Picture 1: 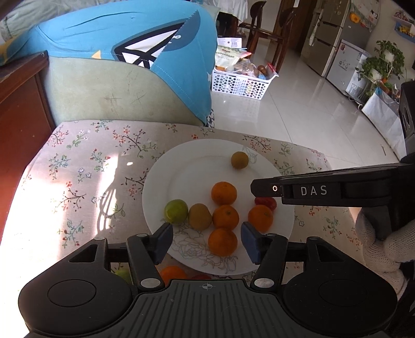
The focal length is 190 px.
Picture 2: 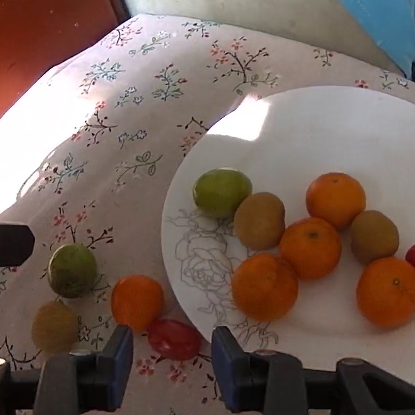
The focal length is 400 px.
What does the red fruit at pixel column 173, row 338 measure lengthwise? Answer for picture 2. I'd put the red fruit at pixel column 173, row 338 at 1.1in.
